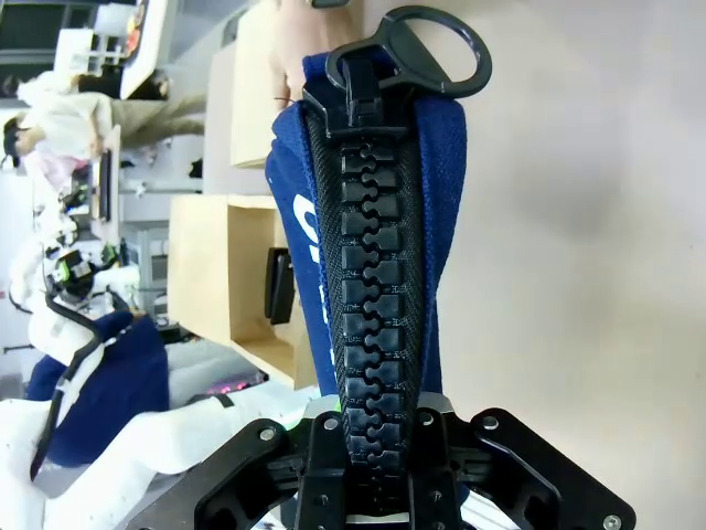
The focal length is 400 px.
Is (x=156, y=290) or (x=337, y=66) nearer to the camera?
(x=337, y=66)

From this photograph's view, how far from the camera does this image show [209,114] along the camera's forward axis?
0.81m

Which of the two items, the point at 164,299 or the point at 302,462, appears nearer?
the point at 302,462

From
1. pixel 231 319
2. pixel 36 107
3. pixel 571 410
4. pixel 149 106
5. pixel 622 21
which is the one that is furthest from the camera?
pixel 149 106

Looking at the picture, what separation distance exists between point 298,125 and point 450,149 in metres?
0.04

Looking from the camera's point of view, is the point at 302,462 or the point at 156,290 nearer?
the point at 302,462

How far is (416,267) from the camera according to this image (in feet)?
0.29

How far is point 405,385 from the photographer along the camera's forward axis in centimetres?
8.9

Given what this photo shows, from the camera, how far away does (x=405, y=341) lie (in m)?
0.09

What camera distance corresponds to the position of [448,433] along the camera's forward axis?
105mm

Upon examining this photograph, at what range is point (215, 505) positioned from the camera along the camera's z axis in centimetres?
8.6

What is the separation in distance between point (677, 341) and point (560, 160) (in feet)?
0.60

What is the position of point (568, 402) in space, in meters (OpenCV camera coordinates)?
(0.198, 0.118, 0.321)

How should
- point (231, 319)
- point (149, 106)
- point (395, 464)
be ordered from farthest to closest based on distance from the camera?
1. point (149, 106)
2. point (231, 319)
3. point (395, 464)

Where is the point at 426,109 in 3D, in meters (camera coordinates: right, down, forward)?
(0.019, -0.042, 0.097)

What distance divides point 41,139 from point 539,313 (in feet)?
8.77

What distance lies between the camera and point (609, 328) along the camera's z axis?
0.29 metres

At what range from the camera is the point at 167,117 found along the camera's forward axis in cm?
236.4

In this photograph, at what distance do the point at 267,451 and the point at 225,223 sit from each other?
531mm

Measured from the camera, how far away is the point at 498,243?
36.5cm

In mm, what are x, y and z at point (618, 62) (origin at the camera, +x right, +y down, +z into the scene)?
(222, -177, 252)

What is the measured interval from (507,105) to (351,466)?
13.84 inches
